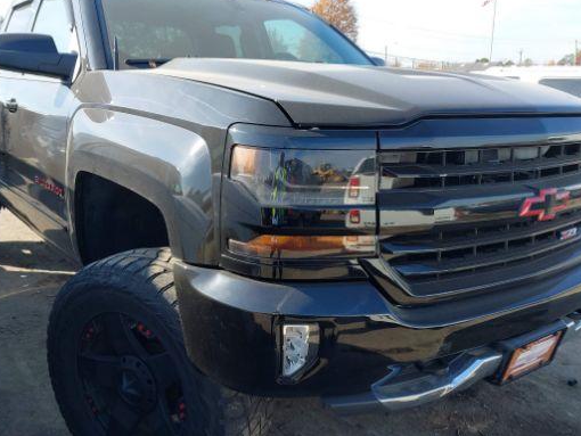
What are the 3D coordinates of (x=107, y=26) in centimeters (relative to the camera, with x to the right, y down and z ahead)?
(-81, -85, 256)

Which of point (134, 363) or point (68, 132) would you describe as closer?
point (134, 363)

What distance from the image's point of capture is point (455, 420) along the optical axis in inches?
106

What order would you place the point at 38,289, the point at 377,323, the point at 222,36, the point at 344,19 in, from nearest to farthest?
the point at 377,323 → the point at 222,36 → the point at 38,289 → the point at 344,19

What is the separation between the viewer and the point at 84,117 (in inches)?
90.0

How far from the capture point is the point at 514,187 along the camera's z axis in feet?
5.84

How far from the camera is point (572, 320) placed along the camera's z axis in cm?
214

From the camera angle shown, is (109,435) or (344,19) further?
(344,19)

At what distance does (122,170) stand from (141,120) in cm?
18

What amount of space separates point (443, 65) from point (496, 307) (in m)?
29.8

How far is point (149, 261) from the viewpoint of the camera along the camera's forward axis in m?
1.89

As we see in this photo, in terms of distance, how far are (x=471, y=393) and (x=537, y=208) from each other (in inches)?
55.8

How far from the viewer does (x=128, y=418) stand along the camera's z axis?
6.52ft

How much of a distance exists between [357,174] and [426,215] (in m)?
0.23

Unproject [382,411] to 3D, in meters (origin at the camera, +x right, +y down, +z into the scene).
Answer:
(0.26, 0.55, 1.66)

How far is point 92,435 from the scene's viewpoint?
2.06 m

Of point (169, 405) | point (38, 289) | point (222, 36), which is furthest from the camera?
point (38, 289)

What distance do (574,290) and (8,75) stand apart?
10.2ft

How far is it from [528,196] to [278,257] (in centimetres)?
82

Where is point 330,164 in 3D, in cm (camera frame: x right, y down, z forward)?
(11, -14, 153)

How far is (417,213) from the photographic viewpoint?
159 centimetres

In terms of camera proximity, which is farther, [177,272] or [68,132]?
[68,132]

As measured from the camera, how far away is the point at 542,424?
2.70 m
